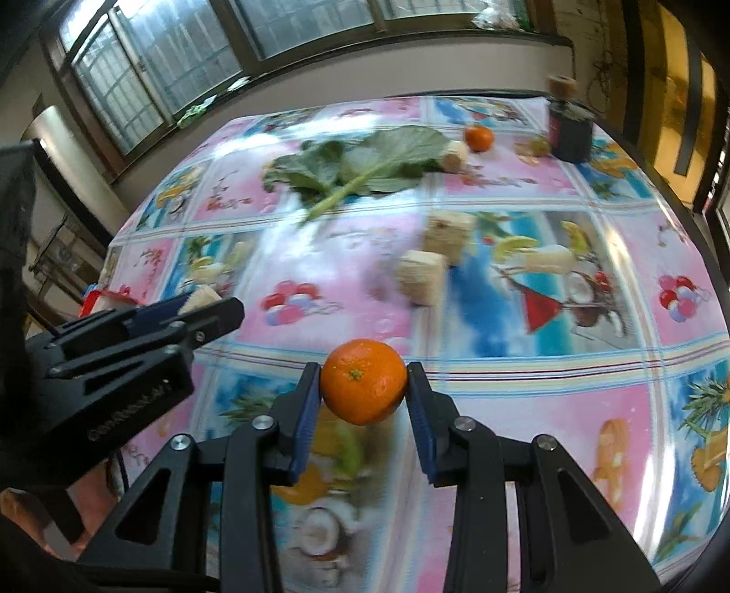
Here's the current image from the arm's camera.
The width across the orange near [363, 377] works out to 0.033 m.
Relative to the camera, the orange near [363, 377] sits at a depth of 0.098 m.
